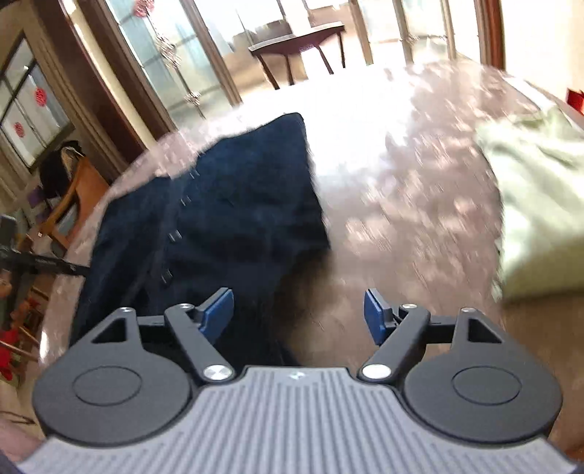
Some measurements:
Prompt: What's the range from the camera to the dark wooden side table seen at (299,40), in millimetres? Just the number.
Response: 1066

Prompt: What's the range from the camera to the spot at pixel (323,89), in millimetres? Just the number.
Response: 586

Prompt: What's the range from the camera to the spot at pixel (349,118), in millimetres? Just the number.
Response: 443

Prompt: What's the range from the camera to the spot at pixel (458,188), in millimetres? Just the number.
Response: 268

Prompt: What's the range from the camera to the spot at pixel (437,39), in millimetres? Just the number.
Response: 1706

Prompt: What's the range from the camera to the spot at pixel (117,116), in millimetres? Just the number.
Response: 2106

